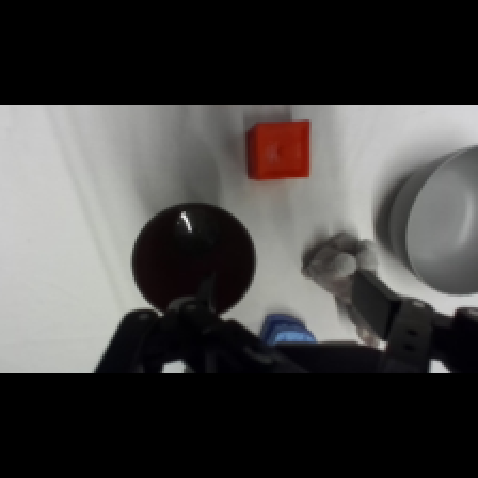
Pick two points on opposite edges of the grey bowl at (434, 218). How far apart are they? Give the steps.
True span ≈ 15.1 cm
Opposite edges: (434, 163), (434, 287)
Span in pixels = 287 - 163 = 124 px
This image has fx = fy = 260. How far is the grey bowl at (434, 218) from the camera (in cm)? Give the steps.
Depth = focal length * true span / span in pixels = 260 * 15.1 / 124 = 31.7 cm
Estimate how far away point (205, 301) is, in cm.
12.2
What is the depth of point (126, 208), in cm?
30.1
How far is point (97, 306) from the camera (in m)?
0.322
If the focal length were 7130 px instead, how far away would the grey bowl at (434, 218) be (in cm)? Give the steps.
Depth = focal length * true span / span in pixels = 7130 * 15.1 / 124 = 868.2 cm
